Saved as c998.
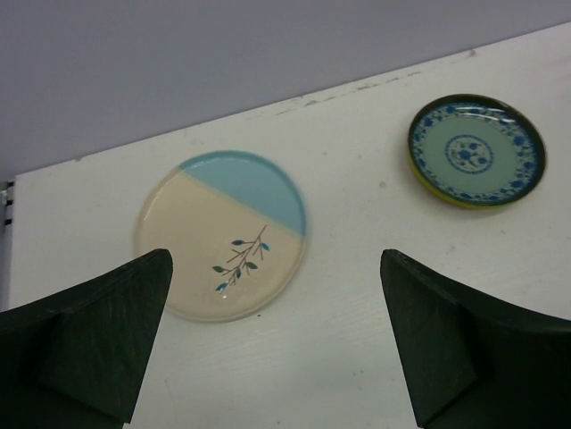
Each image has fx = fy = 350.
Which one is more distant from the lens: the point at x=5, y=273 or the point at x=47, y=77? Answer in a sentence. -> In terms of distance to the camera, between the point at x=5, y=273 and the point at x=47, y=77 the larger belongs to the point at x=5, y=273.
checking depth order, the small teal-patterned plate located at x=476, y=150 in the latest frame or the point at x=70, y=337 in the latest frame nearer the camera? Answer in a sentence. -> Comparing the small teal-patterned plate located at x=476, y=150 in the latest frame and the point at x=70, y=337 in the latest frame, the smaller distance from the camera belongs to the point at x=70, y=337 in the latest frame.
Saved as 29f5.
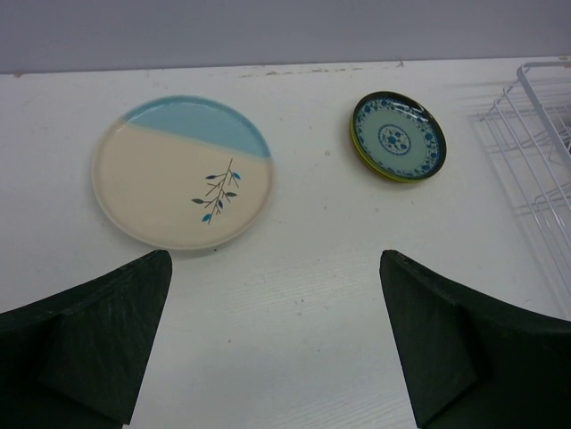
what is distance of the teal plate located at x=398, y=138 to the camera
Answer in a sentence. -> The distance from the camera to the teal plate located at x=398, y=138 comes out to 0.509 metres.
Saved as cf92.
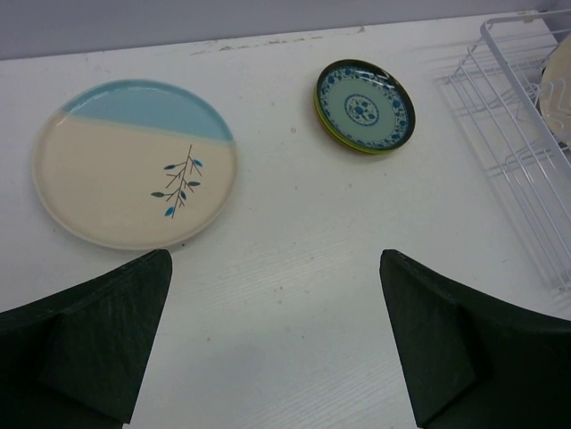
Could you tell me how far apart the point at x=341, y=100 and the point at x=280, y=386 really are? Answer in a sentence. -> The 3D distance between the point at x=341, y=100 and the point at x=280, y=386 comes to 0.365 metres.
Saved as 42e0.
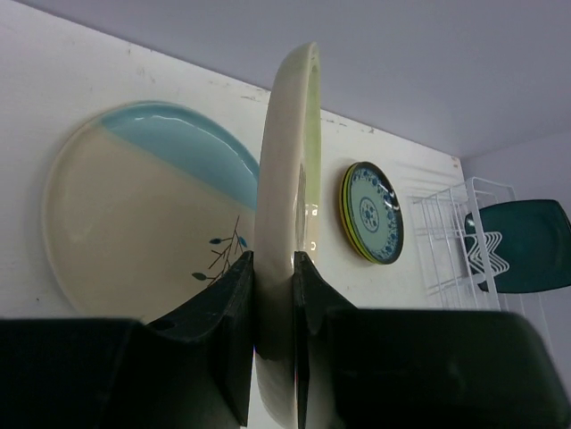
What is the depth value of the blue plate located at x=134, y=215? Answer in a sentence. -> The camera is separated from the blue plate located at x=134, y=215 by 0.278 metres.
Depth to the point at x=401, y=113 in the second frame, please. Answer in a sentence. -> The point at x=401, y=113 in the second frame has a depth from the camera of 0.528 metres.
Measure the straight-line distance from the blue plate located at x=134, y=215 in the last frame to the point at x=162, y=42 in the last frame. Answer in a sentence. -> The straight-line distance between the blue plate located at x=134, y=215 in the last frame and the point at x=162, y=42 in the last frame is 0.164 metres.
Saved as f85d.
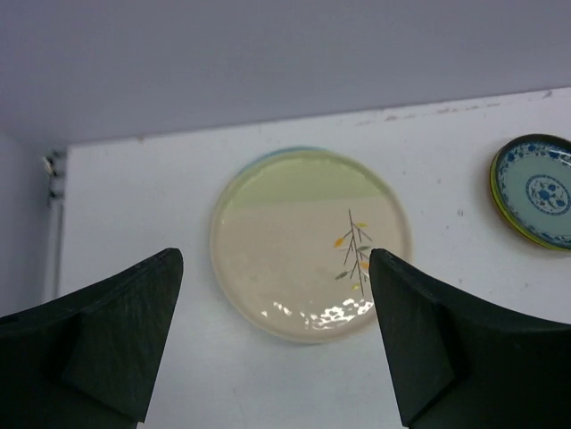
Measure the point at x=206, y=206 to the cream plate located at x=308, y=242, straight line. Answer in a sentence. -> The distance separating the point at x=206, y=206 and the cream plate located at x=308, y=242 is roughly 0.135 metres.
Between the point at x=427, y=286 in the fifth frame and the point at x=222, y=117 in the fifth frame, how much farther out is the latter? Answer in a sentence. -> The distance from the camera to the point at x=222, y=117 in the fifth frame minus the distance to the point at x=427, y=286 in the fifth frame comes out to 0.335 metres.
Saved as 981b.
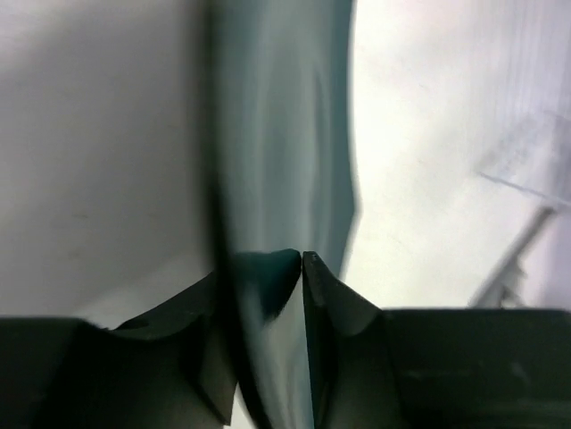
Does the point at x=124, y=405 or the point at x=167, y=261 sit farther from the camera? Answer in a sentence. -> Between the point at x=167, y=261 and the point at x=124, y=405, the one that lies farther from the camera is the point at x=167, y=261.
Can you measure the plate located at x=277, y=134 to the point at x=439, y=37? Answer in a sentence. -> The real-world distance between the plate located at x=277, y=134 and the point at x=439, y=37 is approximately 0.194 metres.
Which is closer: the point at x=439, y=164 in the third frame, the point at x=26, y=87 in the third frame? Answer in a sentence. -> Comparing the point at x=439, y=164 in the third frame with the point at x=26, y=87 in the third frame, the nearer to the camera is the point at x=26, y=87 in the third frame.
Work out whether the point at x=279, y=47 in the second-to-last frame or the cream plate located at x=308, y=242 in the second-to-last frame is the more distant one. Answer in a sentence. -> Between the point at x=279, y=47 in the second-to-last frame and the cream plate located at x=308, y=242 in the second-to-last frame, the more distant from the lens is the cream plate located at x=308, y=242 in the second-to-last frame.
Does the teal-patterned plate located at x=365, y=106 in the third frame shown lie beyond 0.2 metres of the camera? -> yes
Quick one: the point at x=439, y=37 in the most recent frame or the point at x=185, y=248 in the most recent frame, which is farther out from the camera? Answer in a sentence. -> Of the two, the point at x=185, y=248 in the most recent frame and the point at x=439, y=37 in the most recent frame, the farther is the point at x=439, y=37 in the most recent frame.
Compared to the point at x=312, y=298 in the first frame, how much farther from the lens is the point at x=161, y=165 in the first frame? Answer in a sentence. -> Along the optical axis, the point at x=161, y=165 in the first frame is offset behind the point at x=312, y=298 in the first frame by 0.082 metres.
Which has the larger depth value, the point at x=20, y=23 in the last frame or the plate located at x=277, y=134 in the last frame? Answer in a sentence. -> Of the two, the point at x=20, y=23 in the last frame and the plate located at x=277, y=134 in the last frame, the farther is the plate located at x=277, y=134 in the last frame.
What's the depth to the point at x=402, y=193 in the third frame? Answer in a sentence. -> The point at x=402, y=193 in the third frame sits 0.477 metres from the camera.
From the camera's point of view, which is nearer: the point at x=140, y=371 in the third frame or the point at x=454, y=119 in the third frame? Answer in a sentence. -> Looking at the point at x=140, y=371 in the third frame and the point at x=454, y=119 in the third frame, the camera sits closer to the point at x=140, y=371 in the third frame.
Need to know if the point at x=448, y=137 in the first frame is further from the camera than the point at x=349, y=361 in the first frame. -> yes
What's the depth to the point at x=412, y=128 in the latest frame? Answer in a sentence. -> The z-distance from the camera to the point at x=412, y=128 in the latest frame is 0.286 metres.
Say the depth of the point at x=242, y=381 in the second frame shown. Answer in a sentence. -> The camera depth at the point at x=242, y=381 in the second frame shown is 0.367 metres.
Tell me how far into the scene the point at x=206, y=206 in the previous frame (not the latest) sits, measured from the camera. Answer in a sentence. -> The distance between the lens and the point at x=206, y=206 in the previous frame (not the latest) is 0.436 metres.
